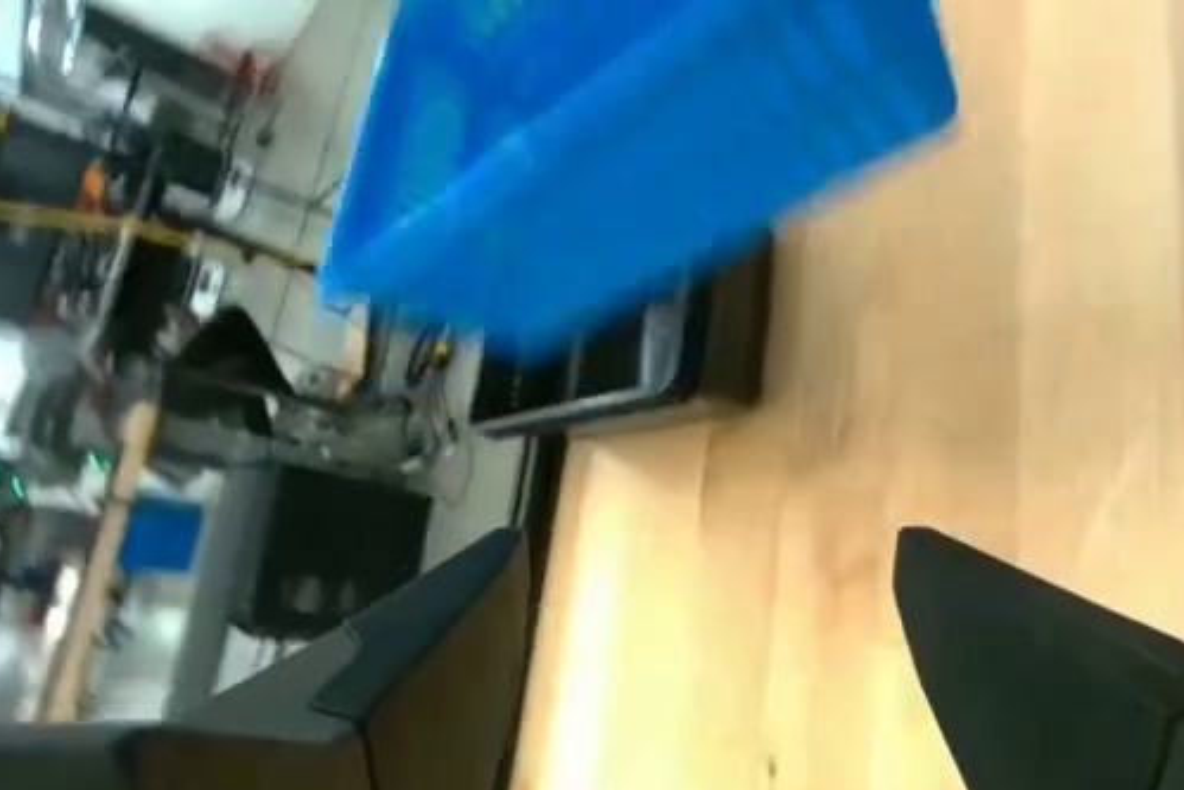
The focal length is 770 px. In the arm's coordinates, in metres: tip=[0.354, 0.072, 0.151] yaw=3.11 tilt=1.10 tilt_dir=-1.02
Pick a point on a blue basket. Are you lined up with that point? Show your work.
Blue basket: pixel (596, 138)
Where the gripper would land if lowered vertically: (1124, 697)
Offset right in the picture ~ -0.005 m
Offset up in the picture ~ 0.077 m
Picture right, in the arm's axes = (cos(yaw), sin(yaw)) = (cos(3.11), sin(3.11)) = (-1.000, 0.032)
Picture up, in the arm's axes = (-sin(yaw), cos(yaw)) = (-0.032, -1.000)
Move = offset right * picture right + offset up * picture up = -0.005 * (-1.000, 0.032) + 0.077 * (-0.032, -1.000) = (0.003, -0.077) m
Target = tip + move = (0.354, 0.072) + (0.003, -0.077) = (0.357, -0.005) m
Length of the move = sqrt(0.003**2 + (-0.077)**2) = 0.077 m
Lined up (within 0.02 m)? 0.077 >= 0.02, so no
